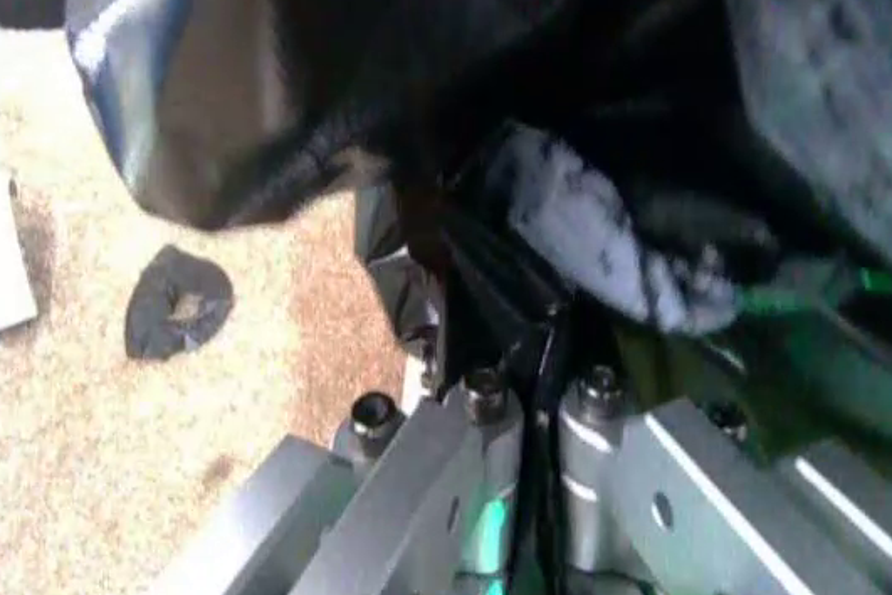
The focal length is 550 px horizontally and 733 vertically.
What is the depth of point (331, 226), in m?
0.397
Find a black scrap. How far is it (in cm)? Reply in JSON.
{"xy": [177, 281], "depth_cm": 35.4}
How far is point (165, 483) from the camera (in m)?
0.300
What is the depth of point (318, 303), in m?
0.369
